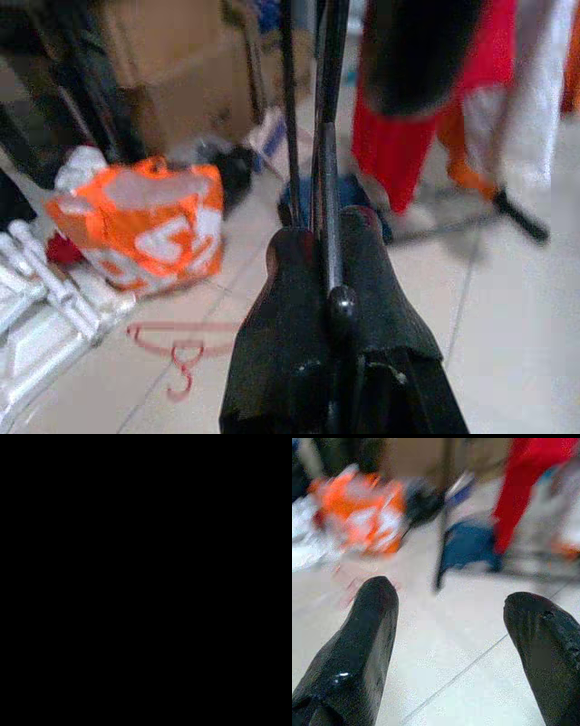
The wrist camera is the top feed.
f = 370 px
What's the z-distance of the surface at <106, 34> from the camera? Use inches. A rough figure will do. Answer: 35 in
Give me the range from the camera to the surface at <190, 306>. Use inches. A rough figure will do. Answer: 38 in
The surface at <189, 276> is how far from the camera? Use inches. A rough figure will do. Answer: 37 in
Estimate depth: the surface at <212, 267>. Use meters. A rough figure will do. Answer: 0.98 m
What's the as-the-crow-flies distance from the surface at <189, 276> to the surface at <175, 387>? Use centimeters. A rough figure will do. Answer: 26 cm
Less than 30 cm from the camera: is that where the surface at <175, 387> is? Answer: no
